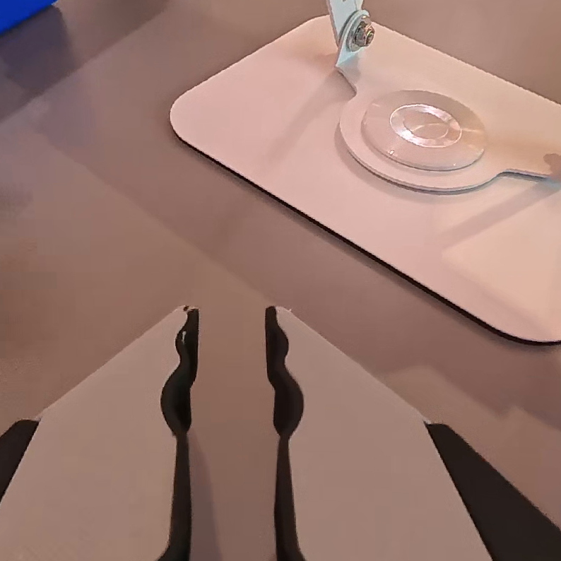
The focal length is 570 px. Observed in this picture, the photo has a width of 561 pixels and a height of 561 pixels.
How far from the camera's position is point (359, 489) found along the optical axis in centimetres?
8.0

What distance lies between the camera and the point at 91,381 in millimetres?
100

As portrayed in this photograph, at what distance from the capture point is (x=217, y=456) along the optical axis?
0.611ft

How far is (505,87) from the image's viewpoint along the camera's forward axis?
35.6 centimetres

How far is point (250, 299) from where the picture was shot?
9.26 inches
